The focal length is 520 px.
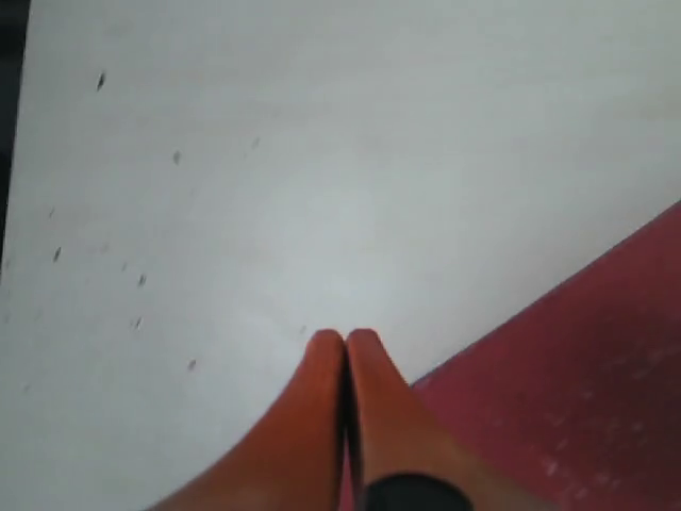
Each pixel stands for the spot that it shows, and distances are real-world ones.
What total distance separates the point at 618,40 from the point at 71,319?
1.069ft

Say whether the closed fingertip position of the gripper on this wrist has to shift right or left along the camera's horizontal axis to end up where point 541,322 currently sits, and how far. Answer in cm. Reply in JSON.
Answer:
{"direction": "right", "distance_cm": 8.8}

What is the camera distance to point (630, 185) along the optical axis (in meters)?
0.24

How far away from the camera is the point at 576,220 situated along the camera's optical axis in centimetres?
24.3

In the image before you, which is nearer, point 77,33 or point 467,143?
point 467,143

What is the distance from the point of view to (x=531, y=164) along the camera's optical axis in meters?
0.25

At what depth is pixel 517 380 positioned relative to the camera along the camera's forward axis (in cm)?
22.8

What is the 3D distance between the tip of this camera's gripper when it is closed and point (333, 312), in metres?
0.15

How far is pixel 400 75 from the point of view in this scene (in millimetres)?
275

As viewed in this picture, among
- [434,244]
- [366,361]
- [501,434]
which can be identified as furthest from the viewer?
[434,244]

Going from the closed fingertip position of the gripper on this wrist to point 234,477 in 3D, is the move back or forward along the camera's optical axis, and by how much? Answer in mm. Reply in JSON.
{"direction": "back", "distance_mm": 55}

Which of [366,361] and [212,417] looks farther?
[212,417]

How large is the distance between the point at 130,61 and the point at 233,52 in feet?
0.22

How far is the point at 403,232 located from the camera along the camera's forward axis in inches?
10.37

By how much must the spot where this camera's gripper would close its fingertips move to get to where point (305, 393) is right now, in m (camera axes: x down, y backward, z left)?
(-0.005, 0.032, 0.007)

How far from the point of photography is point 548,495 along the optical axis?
212mm

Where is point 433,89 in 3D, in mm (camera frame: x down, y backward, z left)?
(-73, -269, -49)

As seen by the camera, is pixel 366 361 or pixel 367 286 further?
pixel 367 286

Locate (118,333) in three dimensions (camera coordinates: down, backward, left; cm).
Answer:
(5.8, -30.0, 12.5)

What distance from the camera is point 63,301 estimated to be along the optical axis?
0.31 meters

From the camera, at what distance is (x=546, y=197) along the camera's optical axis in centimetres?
24.8

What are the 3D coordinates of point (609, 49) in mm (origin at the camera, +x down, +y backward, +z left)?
(-86, -250, -128)

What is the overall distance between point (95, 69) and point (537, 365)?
0.985 ft

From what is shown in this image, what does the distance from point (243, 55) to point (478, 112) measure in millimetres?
136

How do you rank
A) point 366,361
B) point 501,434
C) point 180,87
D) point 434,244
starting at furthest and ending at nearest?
point 180,87, point 434,244, point 501,434, point 366,361

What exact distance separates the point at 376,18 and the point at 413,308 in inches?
6.09

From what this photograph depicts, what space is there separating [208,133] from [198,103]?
0.064ft
